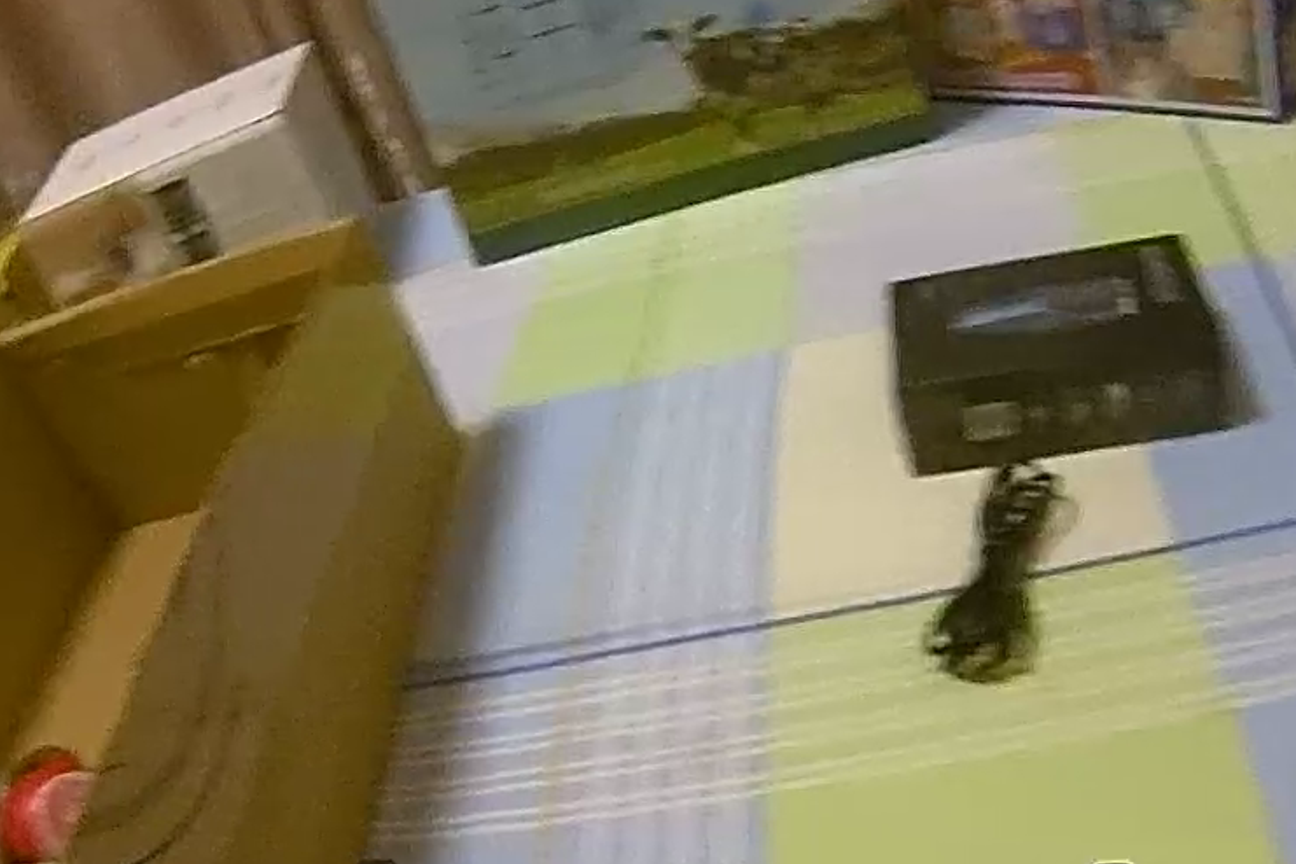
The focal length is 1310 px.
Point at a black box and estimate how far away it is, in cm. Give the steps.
Pixel: (1062, 375)
Edges: (893, 381), (1224, 329)
Span in pixels = sqrt((1224 - 893)^2 + (381 - 329)^2) = 335 px
Actual span ≈ 12.5 cm
Distance from the camera = focal length * actual span / span in pixels = 1310 * 12.5 / 335 = 48.9 cm
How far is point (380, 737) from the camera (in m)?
0.46
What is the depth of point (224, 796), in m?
0.35
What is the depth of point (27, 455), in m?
0.56
